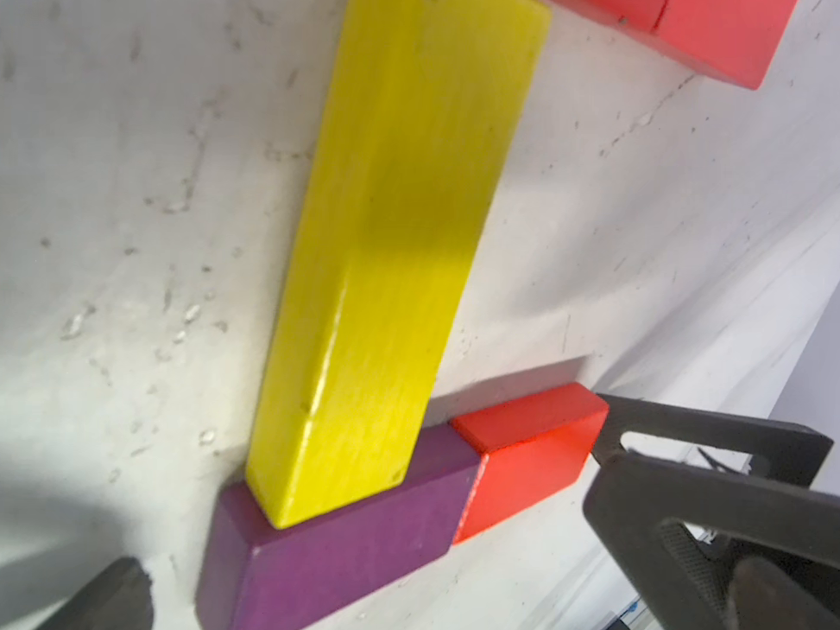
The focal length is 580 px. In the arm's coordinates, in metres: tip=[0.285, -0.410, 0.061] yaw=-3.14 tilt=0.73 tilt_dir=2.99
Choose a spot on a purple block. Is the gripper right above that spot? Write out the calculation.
Purple block: at (279, 577)
Where the gripper would land: (360, 489)
Gap right in the image ≈ -0.018 m
Gap up in the image ≈ -0.009 m
Image right, in the arm's axes = (cos(yaw), sin(yaw)) = (cos(-3.14), sin(-3.14)) = (-1.000, -0.002)
Image up, in the arm's axes = (-sin(yaw), cos(yaw)) = (0.002, -1.000)
Move = gap right * image right + gap up * image up = -0.018 * (-1.000, -0.002) + (-0.009) * (0.002, -1.000) = (0.018, 0.009) m
Target = tip + move = (0.285, -0.410) + (0.018, 0.009) = (0.303, -0.401) m
Distance to move = sqrt(0.018^2 + 0.009^2) = 0.02012 m
Lined up (within 0.02 m)? 0.02012 >= 0.02, so no
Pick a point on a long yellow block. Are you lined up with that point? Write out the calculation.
Long yellow block: at (445, 34)
Where the gripper would land: (360, 489)
Gap right in the image ≈ 0.020 m
Gap up in the image ≈ 0.075 m
Image right, in the arm's axes = (cos(yaw), sin(yaw)) = (cos(-3.14), sin(-3.14)) = (-1.000, -0.002)
Image up, in the arm's axes = (-sin(yaw), cos(yaw)) = (0.002, -1.000)
Move = gap right * image right + gap up * image up = 0.020 * (-1.000, -0.002) + 0.075 * (0.002, -1.000) = (-0.020, -0.075) m
Target = tip + move = (0.285, -0.410) + (-0.020, -0.075) = (0.265, -0.485) m
Distance to move = sqrt((-0.020)^2 + (-0.075)^2) = 0.078 m
Lined up (within 0.02 m)? 0.078 >= 0.02, so no
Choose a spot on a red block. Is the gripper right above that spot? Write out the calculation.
Red block: at (532, 436)
Where the gripper would land: (360, 489)
Gap right in the image ≈ 0.052 m
Gap up in the image ≈ -0.025 m, ignoring height (the point only appears above the landing spot because of the viewpoint)
Image right, in the arm's axes = (cos(yaw), sin(yaw)) = (cos(-3.14), sin(-3.14)) = (-1.000, -0.002)
Image up, in the arm's axes = (-sin(yaw), cos(yaw)) = (0.002, -1.000)
Move = gap right * image right + gap up * image up = 0.052 * (-1.000, -0.002) + (-0.025) * (0.002, -1.000) = (-0.052, 0.025) m
Target = tip + move = (0.285, -0.410) + (-0.052, 0.025) = (0.233, -0.385) m
Distance to move = sqrt((-0.052)^2 + 0.025^2) = 0.058 m
Lined up (within 0.02 m)? 0.058 >= 0.02, so no
